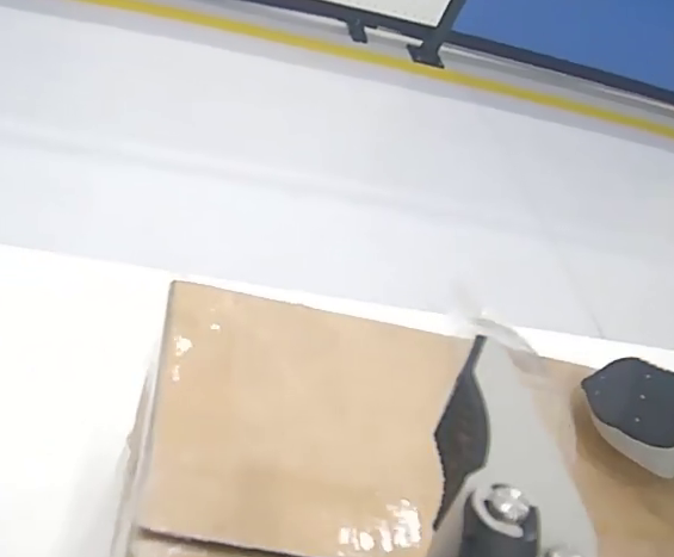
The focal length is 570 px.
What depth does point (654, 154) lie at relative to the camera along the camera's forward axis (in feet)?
8.720

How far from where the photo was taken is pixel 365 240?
1635 mm

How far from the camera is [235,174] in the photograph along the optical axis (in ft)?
5.308

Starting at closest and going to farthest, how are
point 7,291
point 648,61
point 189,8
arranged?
point 7,291
point 189,8
point 648,61

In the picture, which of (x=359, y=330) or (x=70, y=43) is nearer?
(x=359, y=330)

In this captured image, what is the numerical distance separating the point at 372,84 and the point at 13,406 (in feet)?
6.907

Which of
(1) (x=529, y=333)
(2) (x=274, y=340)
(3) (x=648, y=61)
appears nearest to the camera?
(2) (x=274, y=340)

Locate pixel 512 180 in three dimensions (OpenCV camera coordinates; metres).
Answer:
(0.568, -0.323, 2.121)

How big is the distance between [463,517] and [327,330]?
0.182 m

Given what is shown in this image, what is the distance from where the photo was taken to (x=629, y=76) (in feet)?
9.296

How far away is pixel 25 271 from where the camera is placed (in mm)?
409

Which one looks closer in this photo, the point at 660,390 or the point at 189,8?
the point at 660,390

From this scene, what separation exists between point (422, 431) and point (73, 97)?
166.8 cm

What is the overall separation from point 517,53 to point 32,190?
2.134 metres

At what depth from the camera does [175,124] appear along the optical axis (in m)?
1.670

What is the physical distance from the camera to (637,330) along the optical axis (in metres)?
1.807

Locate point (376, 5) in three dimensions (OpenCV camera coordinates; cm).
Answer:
(14.9, -108.3, 241.0)

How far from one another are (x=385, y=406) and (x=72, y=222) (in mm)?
1223

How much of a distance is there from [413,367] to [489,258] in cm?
156.7

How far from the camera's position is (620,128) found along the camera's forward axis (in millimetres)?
2725

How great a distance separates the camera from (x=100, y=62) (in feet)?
5.714

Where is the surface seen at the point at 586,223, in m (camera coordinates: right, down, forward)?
(0.790, -0.174, 2.105)

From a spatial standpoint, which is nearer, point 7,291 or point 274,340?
point 274,340
